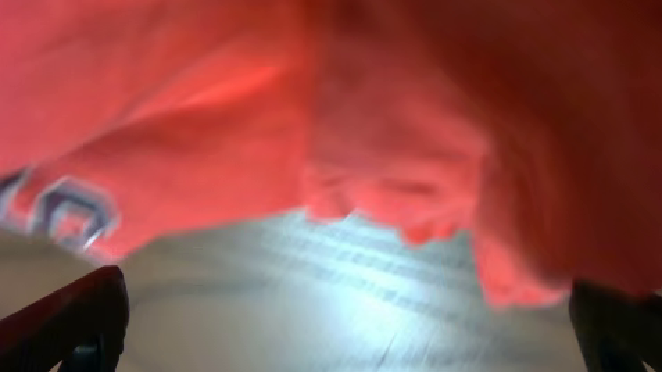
- By how much should the gripper move forward to bring its tips level with the coral-red garment at x=480, y=61, in inches? Just the number.
= 2
- Within 1 inch, is the end effector aimed at the coral-red garment at x=480, y=61?
= no
